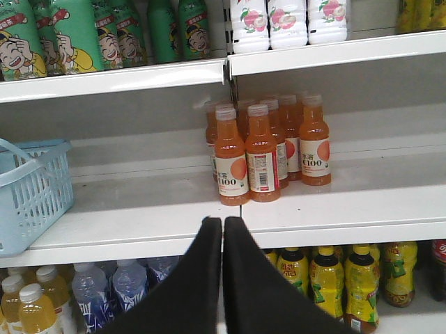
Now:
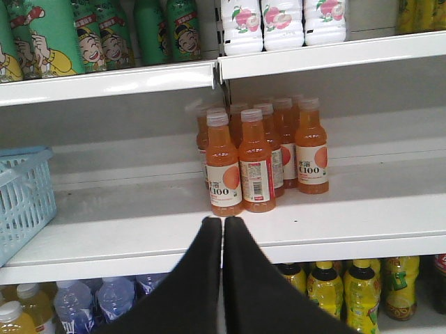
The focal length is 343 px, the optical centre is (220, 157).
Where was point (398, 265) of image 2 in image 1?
[396, 253]
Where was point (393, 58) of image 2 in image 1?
[389, 56]
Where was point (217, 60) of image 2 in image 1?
[226, 58]
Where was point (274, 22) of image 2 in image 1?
[280, 23]
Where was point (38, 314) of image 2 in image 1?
[56, 297]
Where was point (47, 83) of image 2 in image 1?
[68, 79]
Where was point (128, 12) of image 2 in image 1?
[141, 13]
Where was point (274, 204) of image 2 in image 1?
[279, 195]
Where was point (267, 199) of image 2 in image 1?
[273, 189]
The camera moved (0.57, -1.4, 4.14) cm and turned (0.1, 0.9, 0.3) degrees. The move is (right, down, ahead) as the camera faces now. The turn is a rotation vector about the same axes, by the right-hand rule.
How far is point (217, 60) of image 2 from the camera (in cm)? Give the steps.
Match in image 1: (226, 58)
Lens distortion: small
Corrected for the turn = (226, 58) rotated by (-0.1, -0.9, -0.3) degrees = (220, 59)
Disparity in x = 220 − 217 = 3 px, too small to triangulate
Estimated depth ≈ 47.7 cm
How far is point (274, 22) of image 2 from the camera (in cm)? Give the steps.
Match in image 1: (280, 23)
Lens distortion: small
Corrected for the turn = (280, 23) rotated by (-0.1, -0.9, -0.3) degrees = (274, 24)
Disparity in y = 24 − 22 = 2 px, too small to triangulate
Estimated depth ≈ 52.7 cm
